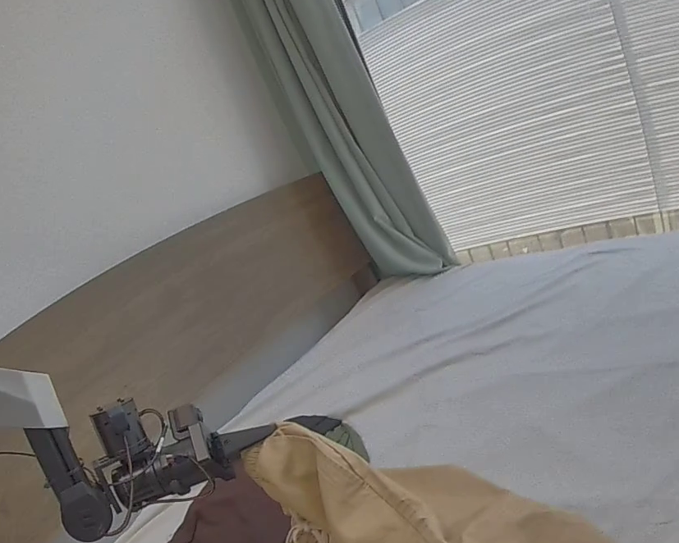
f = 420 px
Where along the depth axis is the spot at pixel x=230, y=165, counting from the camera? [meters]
Roughly 1.450 meters.
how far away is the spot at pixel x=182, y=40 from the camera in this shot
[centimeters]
Roughly 141.0 centimeters.
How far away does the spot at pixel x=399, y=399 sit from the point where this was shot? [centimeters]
Roughly 80.9 centimeters.
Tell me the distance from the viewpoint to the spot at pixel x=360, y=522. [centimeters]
Roughly 39.4 centimeters.
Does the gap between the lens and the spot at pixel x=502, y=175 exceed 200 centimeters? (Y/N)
N.
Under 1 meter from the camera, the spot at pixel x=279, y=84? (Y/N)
N.
